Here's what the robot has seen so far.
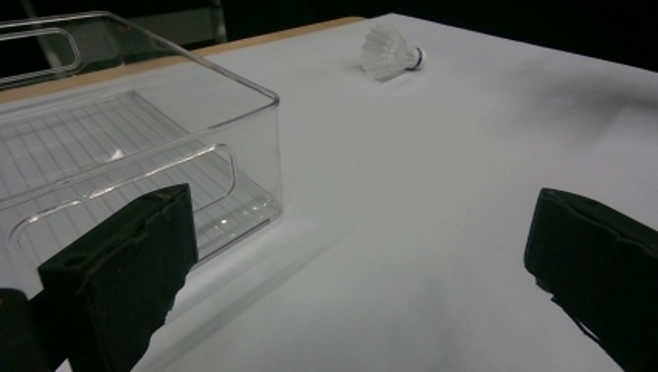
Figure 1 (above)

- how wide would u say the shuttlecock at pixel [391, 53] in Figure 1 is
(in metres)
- 0.063m
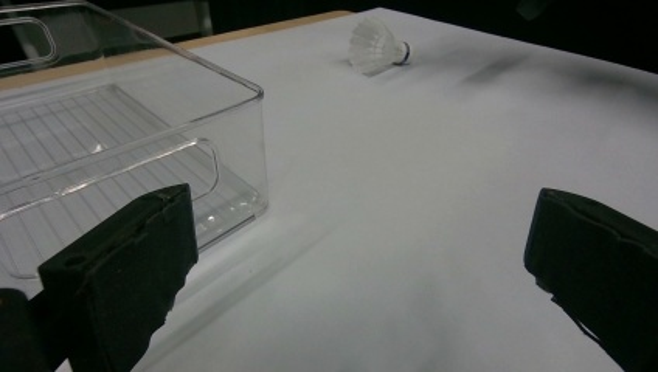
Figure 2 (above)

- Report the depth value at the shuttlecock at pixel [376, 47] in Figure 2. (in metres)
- 0.396m
